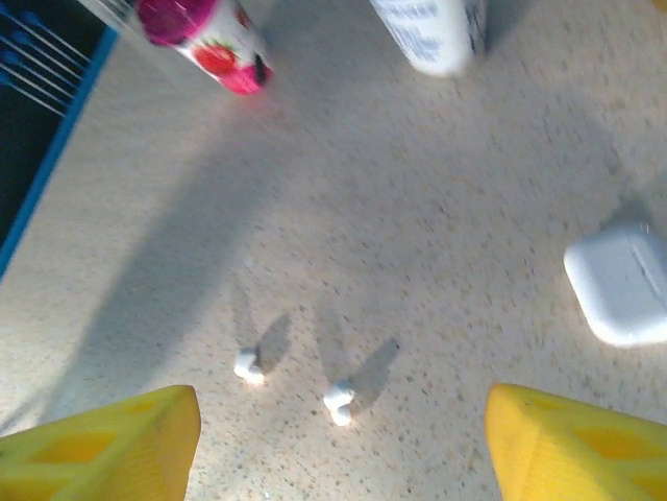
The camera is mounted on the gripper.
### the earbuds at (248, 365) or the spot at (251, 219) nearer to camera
The earbuds at (248, 365) is closer.

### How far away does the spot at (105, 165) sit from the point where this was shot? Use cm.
Around 54.1 cm.

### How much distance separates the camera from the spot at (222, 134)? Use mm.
433 mm from the camera.

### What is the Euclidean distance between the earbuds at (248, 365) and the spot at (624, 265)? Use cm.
Just about 24.1 cm.

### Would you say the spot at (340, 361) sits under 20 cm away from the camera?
No

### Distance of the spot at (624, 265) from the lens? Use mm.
197 mm from the camera.

